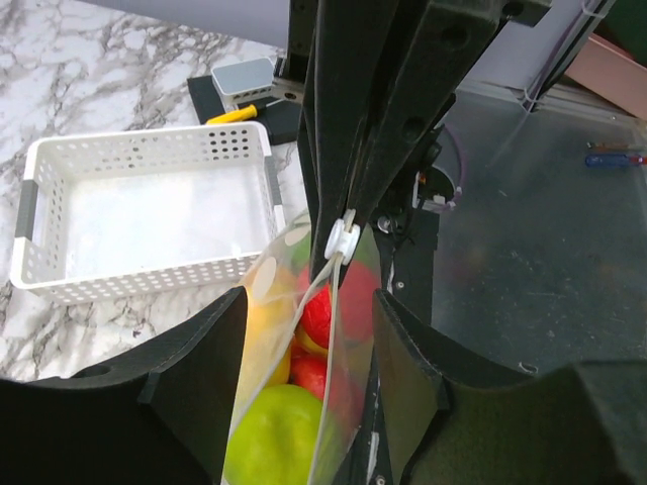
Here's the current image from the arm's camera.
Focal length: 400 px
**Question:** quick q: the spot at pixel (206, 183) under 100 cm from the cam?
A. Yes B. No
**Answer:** A. Yes

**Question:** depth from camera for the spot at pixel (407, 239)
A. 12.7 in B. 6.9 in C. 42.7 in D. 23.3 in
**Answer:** D. 23.3 in

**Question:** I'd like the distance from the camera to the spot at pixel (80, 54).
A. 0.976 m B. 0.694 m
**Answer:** B. 0.694 m

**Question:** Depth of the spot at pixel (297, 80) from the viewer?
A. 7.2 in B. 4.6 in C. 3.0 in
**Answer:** A. 7.2 in

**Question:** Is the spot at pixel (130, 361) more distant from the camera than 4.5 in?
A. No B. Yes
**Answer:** A. No

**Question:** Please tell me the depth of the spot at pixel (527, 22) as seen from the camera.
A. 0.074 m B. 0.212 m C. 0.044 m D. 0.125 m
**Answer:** D. 0.125 m

